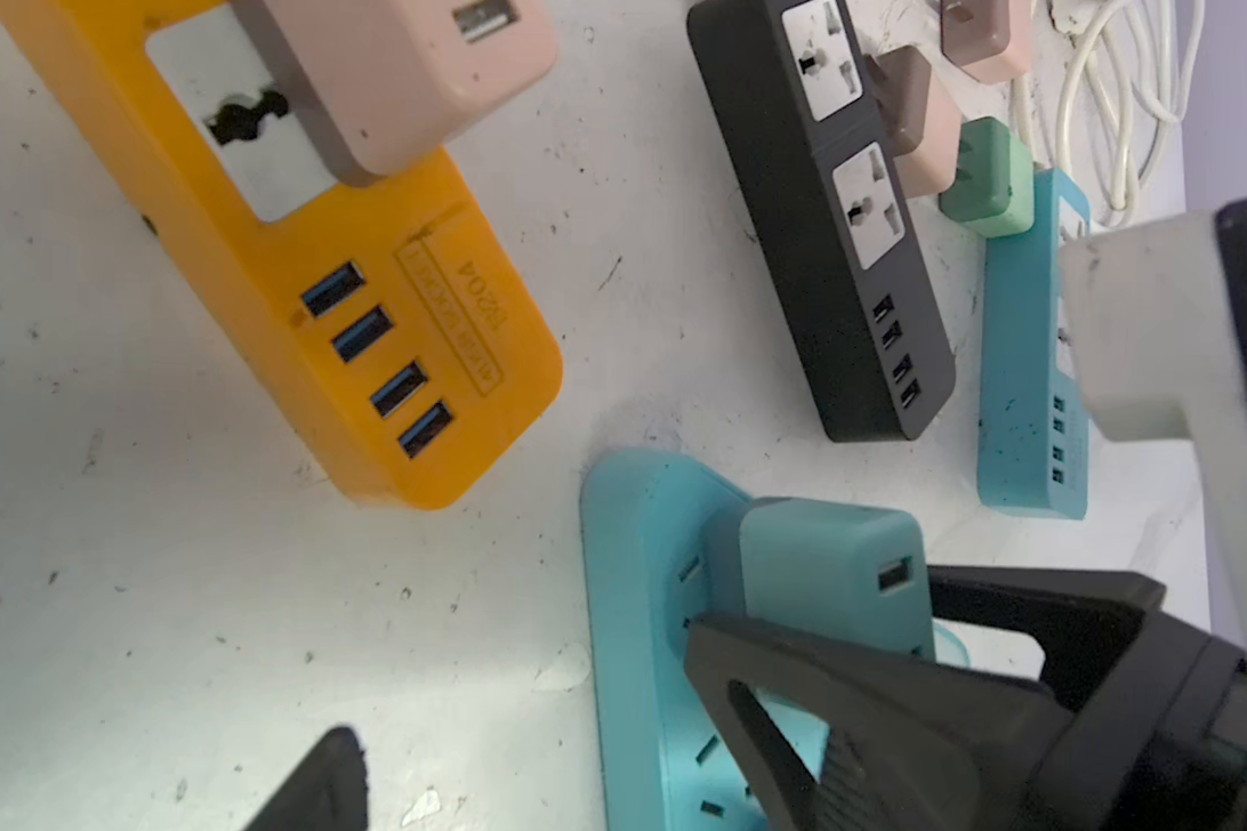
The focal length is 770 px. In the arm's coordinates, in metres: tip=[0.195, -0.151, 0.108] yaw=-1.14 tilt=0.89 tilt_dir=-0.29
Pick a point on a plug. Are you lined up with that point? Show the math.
Plug: pixel (386, 0)
Where the gripper would land if lowered vertically: (318, 644)
Gap right in the image: about -0.024 m, ignoring height (the point only appears right of the landing spot because of the viewpoint)
Gap up in the image: about 0.097 m
Image right, in the arm's axes = (cos(yaw), sin(yaw)) = (cos(-1.14), sin(-1.14)) = (0.418, -0.909)
Image up, in the arm's axes = (-sin(yaw), cos(yaw)) = (0.909, 0.418)
Move = gap right * image right + gap up * image up = -0.024 * (0.418, -0.909) + 0.097 * (0.909, 0.418) = (0.078, 0.062) m
Goal = tip + move = (0.195, -0.151) + (0.078, 0.062) = (0.273, -0.089) m
Distance to move = sqrt(0.078^2 + 0.062^2) = 0.100 m
Lined up (within 0.02 m)? 0.100 >= 0.02, so no
